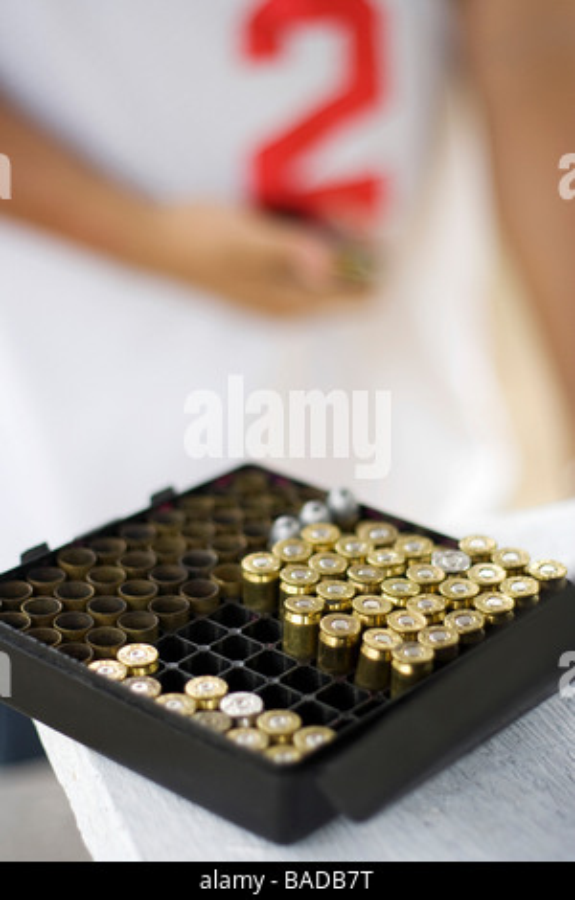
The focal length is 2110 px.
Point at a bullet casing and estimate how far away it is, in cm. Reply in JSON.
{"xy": [301, 627], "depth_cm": 61.3}
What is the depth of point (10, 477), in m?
0.832
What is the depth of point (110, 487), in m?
0.850
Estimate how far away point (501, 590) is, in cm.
62.8
